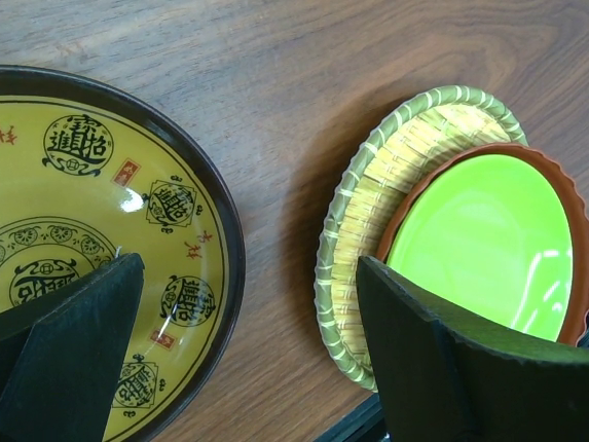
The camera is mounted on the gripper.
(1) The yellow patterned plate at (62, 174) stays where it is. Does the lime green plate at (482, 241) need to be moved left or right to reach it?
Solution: left
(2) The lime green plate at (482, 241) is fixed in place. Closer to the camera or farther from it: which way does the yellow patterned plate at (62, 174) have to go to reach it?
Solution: farther
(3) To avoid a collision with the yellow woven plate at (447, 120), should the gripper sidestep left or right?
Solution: left
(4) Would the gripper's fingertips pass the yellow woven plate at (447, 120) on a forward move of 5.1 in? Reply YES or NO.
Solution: YES
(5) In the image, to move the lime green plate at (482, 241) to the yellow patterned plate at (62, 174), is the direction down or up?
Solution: up
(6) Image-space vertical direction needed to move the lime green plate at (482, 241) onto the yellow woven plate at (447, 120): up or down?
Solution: up
